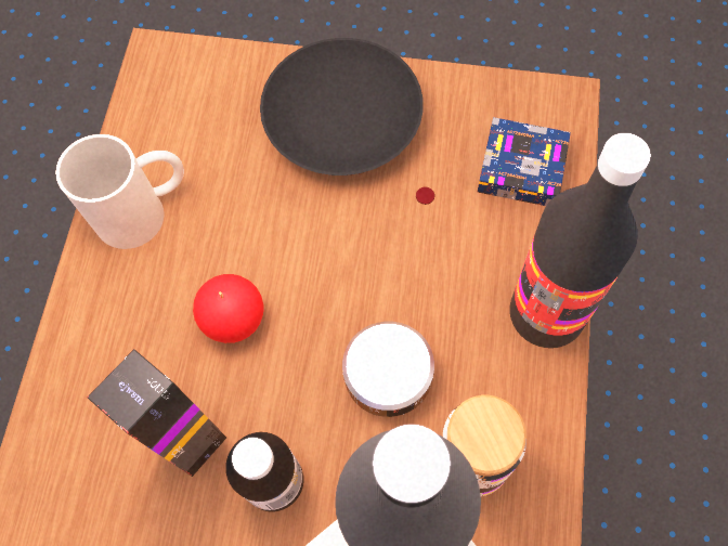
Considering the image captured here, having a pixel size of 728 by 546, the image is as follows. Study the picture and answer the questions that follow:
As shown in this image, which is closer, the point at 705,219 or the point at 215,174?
the point at 215,174

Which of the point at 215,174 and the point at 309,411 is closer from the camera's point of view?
the point at 309,411

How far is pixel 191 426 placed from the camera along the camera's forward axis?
666 millimetres

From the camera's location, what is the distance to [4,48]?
6.018 feet

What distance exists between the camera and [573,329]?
0.74 meters

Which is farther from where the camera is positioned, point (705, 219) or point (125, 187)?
point (705, 219)

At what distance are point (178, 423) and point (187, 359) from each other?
16.2 centimetres

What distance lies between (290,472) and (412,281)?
24.1 cm

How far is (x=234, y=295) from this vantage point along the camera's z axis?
29.67 inches

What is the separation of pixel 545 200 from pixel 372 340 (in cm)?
23.8

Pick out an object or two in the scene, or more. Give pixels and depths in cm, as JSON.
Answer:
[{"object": "box", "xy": [157, 413], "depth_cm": 59.3}, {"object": "mug", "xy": [103, 176], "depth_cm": 83.1}, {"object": "bottle", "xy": [264, 471], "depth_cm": 63.1}]

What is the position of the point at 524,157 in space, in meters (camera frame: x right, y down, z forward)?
(0.166, -0.119, 0.835)

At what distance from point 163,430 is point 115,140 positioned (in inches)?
11.64

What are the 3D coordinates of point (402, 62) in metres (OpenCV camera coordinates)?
(0.042, -0.227, 0.875)

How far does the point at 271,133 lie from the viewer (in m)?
0.85

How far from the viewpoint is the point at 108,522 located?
73.8cm

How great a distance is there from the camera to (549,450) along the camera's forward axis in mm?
746

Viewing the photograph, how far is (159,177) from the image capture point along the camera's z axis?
34.34 inches
